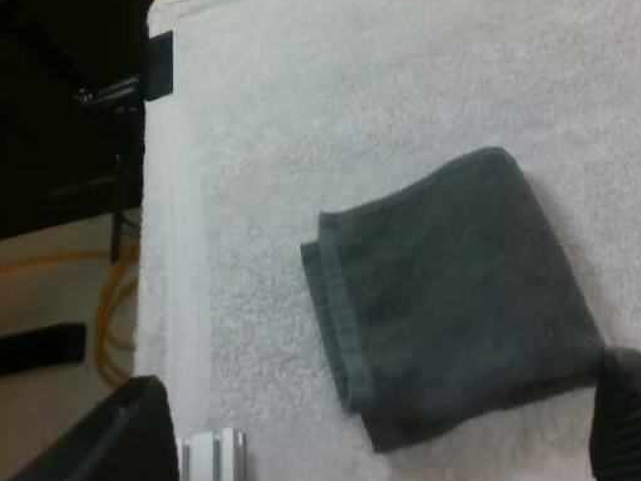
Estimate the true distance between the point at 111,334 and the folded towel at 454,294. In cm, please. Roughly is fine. about 125 cm
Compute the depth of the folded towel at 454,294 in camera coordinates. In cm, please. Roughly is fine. about 44 cm
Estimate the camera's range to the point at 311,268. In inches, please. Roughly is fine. about 19 in
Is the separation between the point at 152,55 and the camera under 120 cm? yes
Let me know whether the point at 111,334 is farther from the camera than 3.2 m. no
